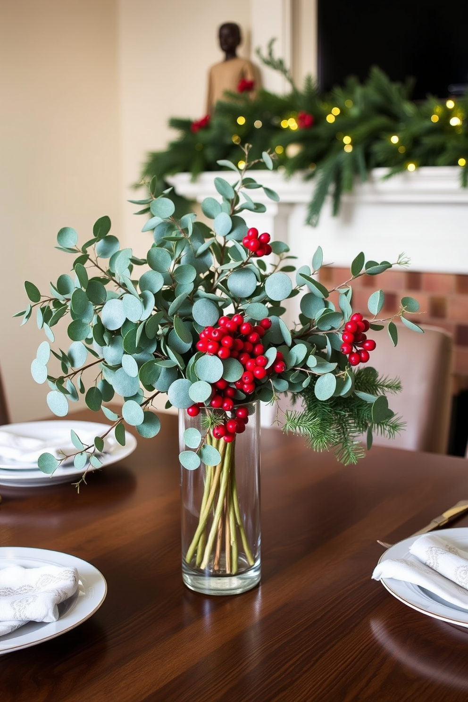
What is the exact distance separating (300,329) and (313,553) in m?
0.30

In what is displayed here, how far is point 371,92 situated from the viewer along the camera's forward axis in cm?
241

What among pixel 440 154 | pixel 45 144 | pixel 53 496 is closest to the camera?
pixel 53 496

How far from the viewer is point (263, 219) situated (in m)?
2.91

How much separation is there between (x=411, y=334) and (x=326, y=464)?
1.66ft

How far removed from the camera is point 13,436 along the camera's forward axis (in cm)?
121

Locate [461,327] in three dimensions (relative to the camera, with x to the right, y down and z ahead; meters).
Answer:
(0.79, -0.08, 2.60)

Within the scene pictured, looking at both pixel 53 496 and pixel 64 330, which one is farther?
pixel 64 330

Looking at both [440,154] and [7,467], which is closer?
[7,467]

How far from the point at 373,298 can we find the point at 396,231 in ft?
6.75

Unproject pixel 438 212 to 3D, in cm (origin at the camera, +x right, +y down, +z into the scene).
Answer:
(71, -48, 258)

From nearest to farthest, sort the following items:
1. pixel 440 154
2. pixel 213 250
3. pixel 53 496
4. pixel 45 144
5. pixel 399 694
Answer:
1. pixel 399 694
2. pixel 213 250
3. pixel 53 496
4. pixel 440 154
5. pixel 45 144

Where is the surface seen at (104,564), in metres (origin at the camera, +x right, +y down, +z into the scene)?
(-0.15, 0.25, 0.87)

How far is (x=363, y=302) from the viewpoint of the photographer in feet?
9.18

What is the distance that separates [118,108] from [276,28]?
97cm

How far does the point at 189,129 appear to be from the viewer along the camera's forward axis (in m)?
2.86

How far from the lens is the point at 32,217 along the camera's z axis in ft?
10.4

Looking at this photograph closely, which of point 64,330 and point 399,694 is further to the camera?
point 64,330

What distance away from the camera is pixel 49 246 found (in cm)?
326

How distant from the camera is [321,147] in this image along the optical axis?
252 centimetres

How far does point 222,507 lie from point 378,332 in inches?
42.3

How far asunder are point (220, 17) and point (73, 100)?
744mm

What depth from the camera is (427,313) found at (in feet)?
8.86
